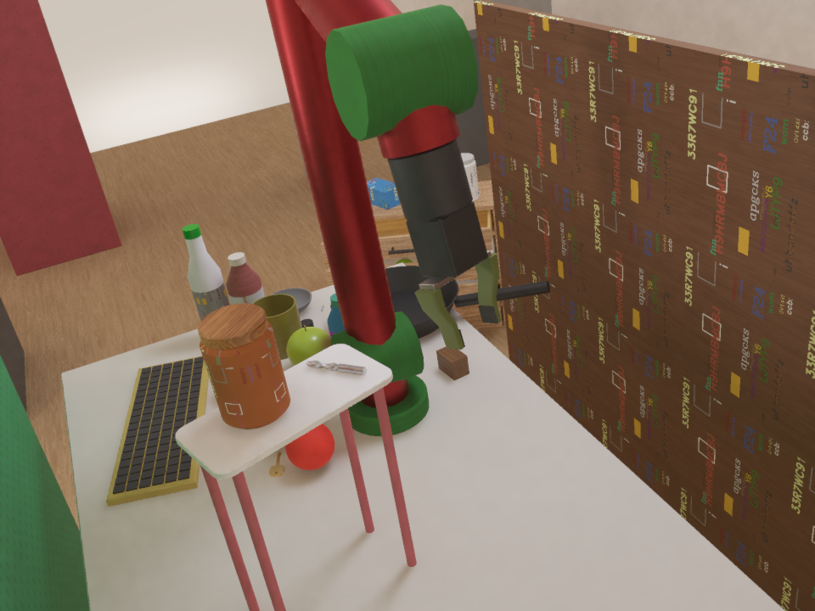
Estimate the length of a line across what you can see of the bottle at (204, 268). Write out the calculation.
True span ≈ 5.6 cm
Edges: (187, 274), (217, 265)
Apparent span = √((217 - 187)² + (274 - 265)²) = 31 px
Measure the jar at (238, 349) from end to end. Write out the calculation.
True span ≈ 12.6 cm
Edges: (227, 305), (259, 427)
Apparent span = √((259 - 227)² + (427 - 305)²) = 126 px
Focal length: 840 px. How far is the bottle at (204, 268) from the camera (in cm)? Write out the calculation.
Depth = focal length · true span / apparent span = 840 · 5.6 / 31 = 151.7 cm
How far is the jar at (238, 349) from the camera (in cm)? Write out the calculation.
Depth = focal length · true span / apparent span = 840 · 12.6 / 126 = 84.0 cm
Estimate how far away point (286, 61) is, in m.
1.072
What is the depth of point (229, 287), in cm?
151.6
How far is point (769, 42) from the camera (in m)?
3.717
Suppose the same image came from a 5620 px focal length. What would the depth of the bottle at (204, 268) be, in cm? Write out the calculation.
Depth = focal length · true span / apparent span = 5620 · 5.6 / 31 = 1015.2 cm
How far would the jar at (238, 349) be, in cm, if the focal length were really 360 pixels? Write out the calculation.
Depth = focal length · true span / apparent span = 360 · 12.6 / 126 = 36.0 cm
